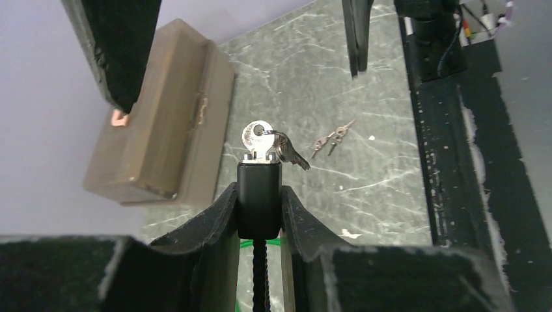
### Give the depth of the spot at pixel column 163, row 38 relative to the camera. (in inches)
25.6

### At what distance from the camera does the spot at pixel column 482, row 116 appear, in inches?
16.8

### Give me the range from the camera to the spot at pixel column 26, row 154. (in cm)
58.0

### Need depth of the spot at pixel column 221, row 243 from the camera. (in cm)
8.8

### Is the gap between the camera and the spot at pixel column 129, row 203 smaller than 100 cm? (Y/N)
Y

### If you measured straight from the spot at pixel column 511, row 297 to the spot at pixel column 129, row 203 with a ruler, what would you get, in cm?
69.6

